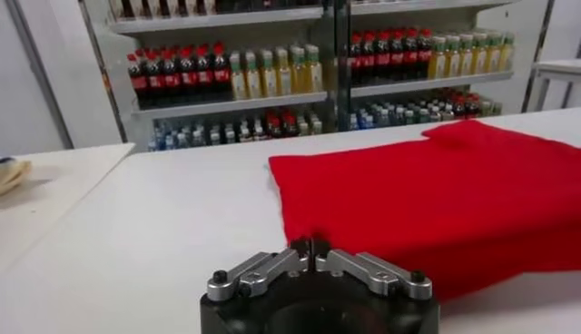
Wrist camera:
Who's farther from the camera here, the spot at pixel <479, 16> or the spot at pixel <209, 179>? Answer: spot at pixel <479, 16>
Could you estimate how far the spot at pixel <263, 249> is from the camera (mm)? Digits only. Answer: 336
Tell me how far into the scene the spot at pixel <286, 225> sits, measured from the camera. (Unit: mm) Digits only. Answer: 364
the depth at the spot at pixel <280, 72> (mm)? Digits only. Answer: 1366
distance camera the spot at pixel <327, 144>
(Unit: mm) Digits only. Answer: 601
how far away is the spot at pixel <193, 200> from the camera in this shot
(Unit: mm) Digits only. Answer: 442
